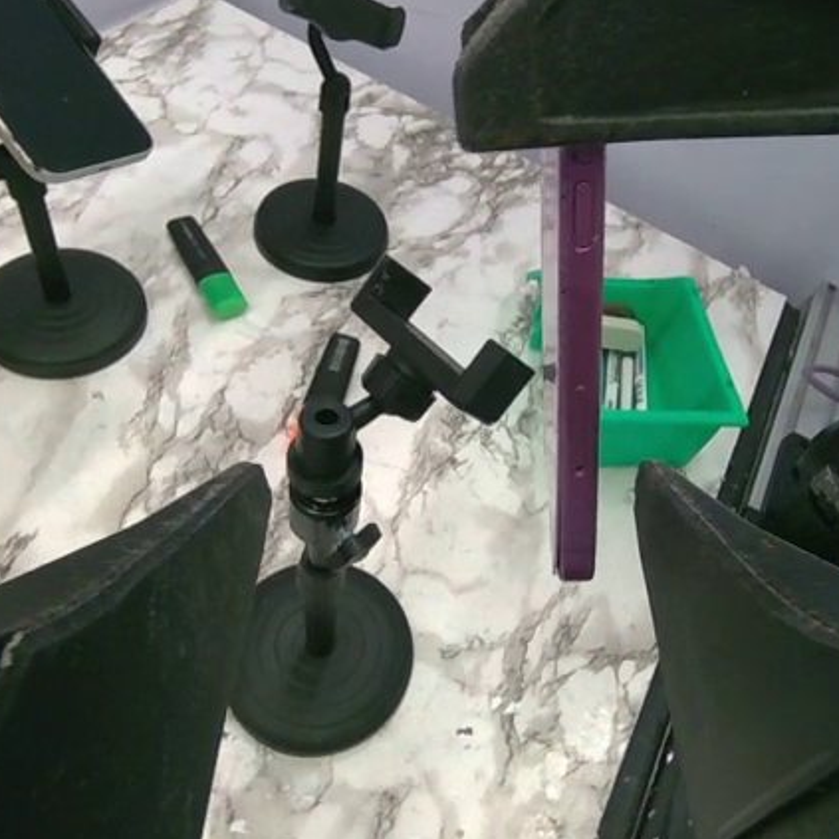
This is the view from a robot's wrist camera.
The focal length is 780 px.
The remaining forward travel before the fingers are even with the black phone at [36, 86] is 27.0 centimeters.
Aligning the TCP with the black phone at [36, 86] requires a shift to the left.
Compared with the fingertips, the purple phone at [570, 169] sits off to the side by 2.0 centimeters to the right.
The gripper's remaining advance to be level with the purple phone at [570, 169] is 2.6 centimeters.
